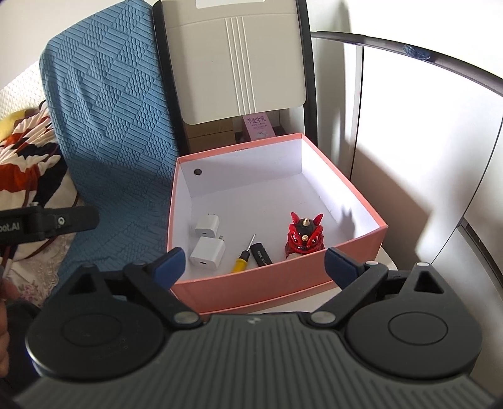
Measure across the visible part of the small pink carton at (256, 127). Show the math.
Actual size ≈ 13.9 cm
Endpoints: (247, 131), (270, 122)
Size in the image = sqrt((270 - 247)^2 + (131 - 122)^2) = 25 px
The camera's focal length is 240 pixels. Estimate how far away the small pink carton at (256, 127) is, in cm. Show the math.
Depth = focal length * actual size / size in the image = 240 * 13.9 / 25 = 133.4 cm
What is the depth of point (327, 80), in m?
0.565
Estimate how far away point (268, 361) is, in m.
0.042
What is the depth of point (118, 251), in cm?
41.0
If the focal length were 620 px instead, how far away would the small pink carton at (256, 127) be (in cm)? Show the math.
Depth = focal length * actual size / size in the image = 620 * 13.9 / 25 = 344.7 cm
